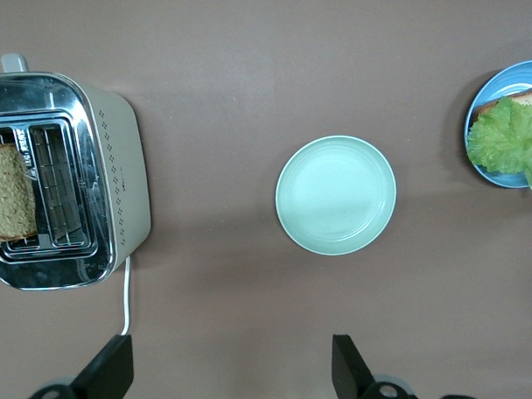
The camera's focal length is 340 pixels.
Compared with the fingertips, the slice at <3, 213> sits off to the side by 26.4 cm to the left.
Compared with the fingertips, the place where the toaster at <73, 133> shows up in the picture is higher.
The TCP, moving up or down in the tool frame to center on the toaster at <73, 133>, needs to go 13.2 cm up.
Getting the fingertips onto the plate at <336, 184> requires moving 14.6 cm to the right, 7.6 cm up and 41.2 cm forward.
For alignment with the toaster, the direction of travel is left.
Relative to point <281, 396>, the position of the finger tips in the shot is higher.
